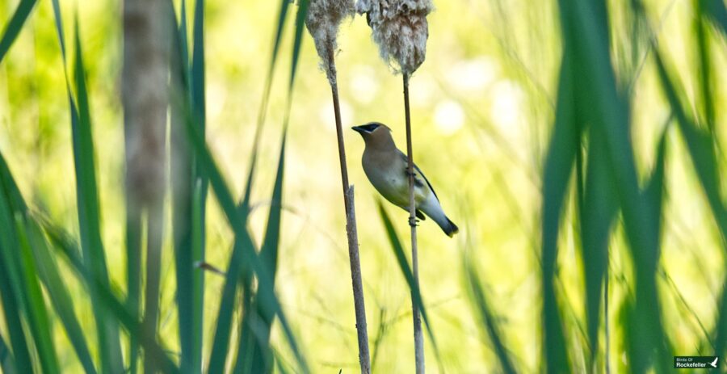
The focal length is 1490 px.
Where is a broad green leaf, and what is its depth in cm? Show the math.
Position in the image: (408, 275)
Edge pixels: (379, 200), (440, 368)
Size in pixels = sqrt((440 - 379)^2 + (368 - 200)^2) = 179 px
Real size: about 18.5 cm
Depth = focal length * real size / size in pixels = 1490 * 18.5 / 179 = 154.0 cm
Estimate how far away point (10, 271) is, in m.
1.51
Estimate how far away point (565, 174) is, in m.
1.42
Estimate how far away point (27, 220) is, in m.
1.53
